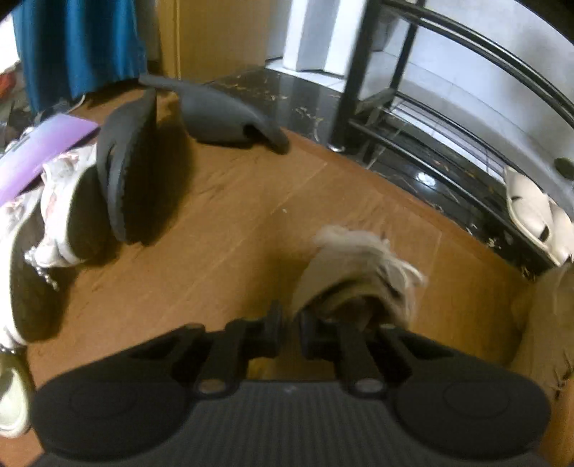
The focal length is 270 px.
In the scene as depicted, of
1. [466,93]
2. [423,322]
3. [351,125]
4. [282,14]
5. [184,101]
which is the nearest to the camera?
[423,322]

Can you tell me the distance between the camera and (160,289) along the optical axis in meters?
0.232

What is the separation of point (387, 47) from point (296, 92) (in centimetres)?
123.5

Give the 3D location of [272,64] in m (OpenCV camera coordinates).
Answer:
(-0.048, -0.536, 0.664)

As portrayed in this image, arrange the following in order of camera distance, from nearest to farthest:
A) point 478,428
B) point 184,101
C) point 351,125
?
point 478,428 → point 184,101 → point 351,125

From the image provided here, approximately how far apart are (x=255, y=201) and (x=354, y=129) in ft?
0.618

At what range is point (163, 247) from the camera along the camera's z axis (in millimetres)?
258

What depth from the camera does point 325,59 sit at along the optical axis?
0.619 metres

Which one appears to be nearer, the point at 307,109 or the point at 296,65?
the point at 307,109

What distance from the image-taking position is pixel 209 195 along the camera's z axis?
0.309 m

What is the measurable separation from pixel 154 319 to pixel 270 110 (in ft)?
1.382

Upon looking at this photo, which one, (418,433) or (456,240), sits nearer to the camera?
(418,433)

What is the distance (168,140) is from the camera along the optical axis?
1.204ft

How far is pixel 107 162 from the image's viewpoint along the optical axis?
202mm

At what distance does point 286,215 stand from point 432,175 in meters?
0.222

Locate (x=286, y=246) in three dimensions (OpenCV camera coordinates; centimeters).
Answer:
(-0.3, 0.3, 28.0)

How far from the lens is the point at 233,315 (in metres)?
0.229

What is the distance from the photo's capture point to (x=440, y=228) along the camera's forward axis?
0.334 meters

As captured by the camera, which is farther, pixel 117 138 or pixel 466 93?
pixel 466 93

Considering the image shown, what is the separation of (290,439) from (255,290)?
8.15 inches

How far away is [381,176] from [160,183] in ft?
1.041

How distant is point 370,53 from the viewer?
276 millimetres

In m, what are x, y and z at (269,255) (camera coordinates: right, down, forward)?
(-0.020, 0.012, 0.271)
